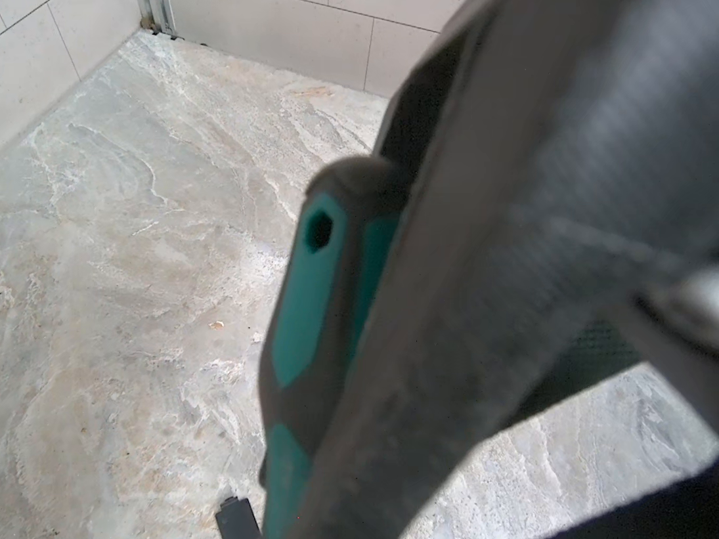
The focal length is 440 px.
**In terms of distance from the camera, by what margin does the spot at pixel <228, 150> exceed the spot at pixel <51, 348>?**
6.1 inches

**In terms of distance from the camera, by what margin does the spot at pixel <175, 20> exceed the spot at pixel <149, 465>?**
14.0 inches

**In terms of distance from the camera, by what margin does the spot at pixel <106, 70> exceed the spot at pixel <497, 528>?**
9.4 inches

